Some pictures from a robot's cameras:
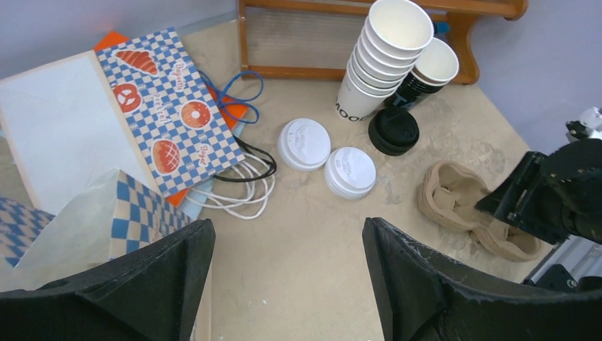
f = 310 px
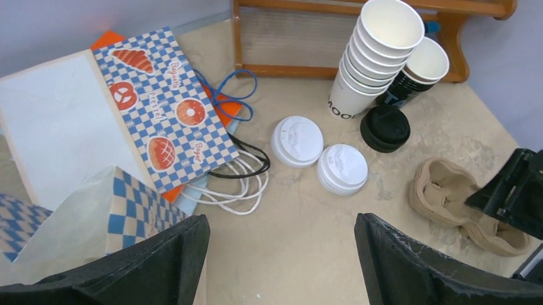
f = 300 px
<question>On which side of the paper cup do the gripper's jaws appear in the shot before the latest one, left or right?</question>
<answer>Left.</answer>
